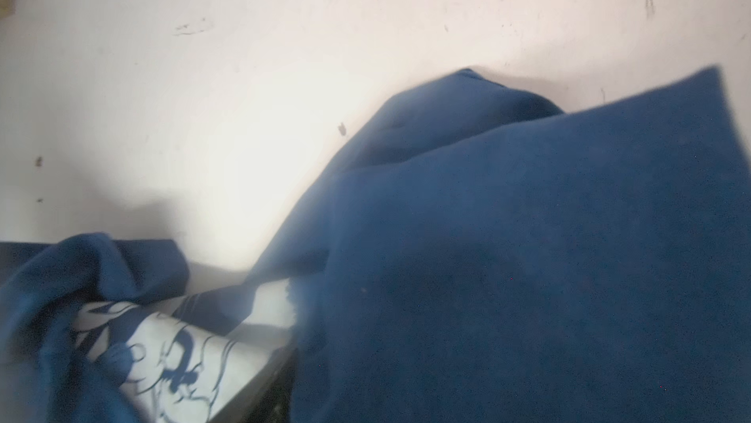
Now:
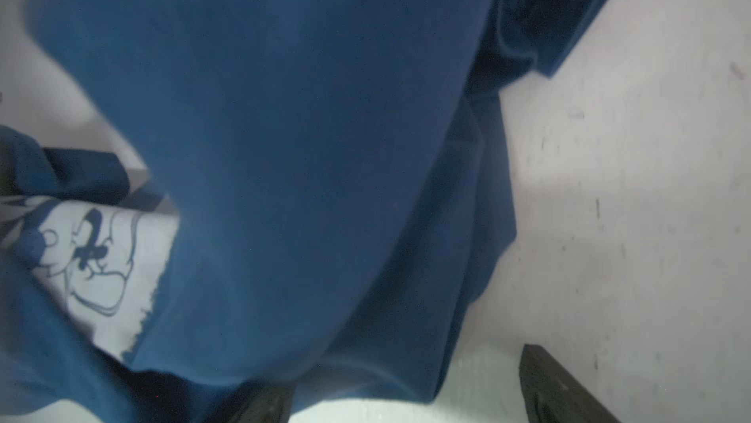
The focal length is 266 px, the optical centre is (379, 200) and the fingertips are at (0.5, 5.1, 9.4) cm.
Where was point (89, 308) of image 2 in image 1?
out of view
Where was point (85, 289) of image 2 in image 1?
[173, 412]
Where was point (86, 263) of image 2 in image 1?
[178, 387]
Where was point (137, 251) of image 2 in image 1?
[223, 379]
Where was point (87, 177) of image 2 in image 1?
[156, 274]
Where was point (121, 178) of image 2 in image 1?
[182, 272]
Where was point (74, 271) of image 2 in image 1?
[163, 392]
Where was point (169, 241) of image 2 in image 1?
[254, 373]
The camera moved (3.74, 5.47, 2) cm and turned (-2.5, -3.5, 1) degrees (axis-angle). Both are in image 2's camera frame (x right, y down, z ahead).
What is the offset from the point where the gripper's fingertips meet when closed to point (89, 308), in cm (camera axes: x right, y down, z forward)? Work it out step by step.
Same point in image 1: out of view, so can't triangulate
Depth by eye ≈ 11.8 cm
Right of the camera ≈ -12.9 cm
Down from the camera ≈ 4.5 cm
Offset = (right, down, depth) − fingertips = (-12.9, 4.5, 11.8) − (0.5, 5.1, 9.4) = (-13.4, -0.6, 2.4) cm
Would the fingertips close on that exact spot? no
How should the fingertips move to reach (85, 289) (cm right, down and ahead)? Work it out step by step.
Same point in image 1: (173, 412)
Lens distortion: small
Without the rotation = (173, 412) rotated by (2.5, 3.5, -1) degrees = (207, 388)
Parallax in x = 207 − 85 = 122 px
Pixels from centre = 207 − 379 = -172 px
Depth = (focal length × move right − pixels from centre × move ahead) / parallax = (266 × 3.74 − (-172) × 2) / 122 = (994.84 − (-344)) / 122 = 1338.84 / 122 = 11.0 cm
Right of the camera ≈ -12.2 cm
Down from the camera ≈ 3.4 cm
Offset = (right, down, depth) − fingertips = (-12.2, 3.4, 11.0) − (0.5, 5.1, 9.4) = (-12.7, -1.7, 1.6) cm
Would the fingertips close on that exact spot? no
